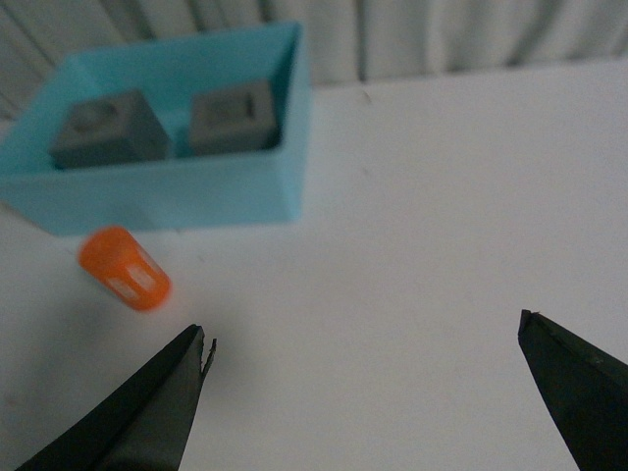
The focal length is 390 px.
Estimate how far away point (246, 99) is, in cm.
42.9
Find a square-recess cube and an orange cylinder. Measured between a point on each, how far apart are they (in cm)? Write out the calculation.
Square-recess cube: pixel (234, 120), depth ≈ 42.1 cm
Orange cylinder: pixel (112, 255), depth ≈ 32.2 cm
Difference across the image ≈ 16.4 cm
Depth difference = 42.1 - 32.2 = 9.9 cm
Distance = √(difference across the image² + depth difference²) = √(16.4² + 9.9²) = 19.2 cm
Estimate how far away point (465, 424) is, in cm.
28.5
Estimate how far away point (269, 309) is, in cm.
36.5
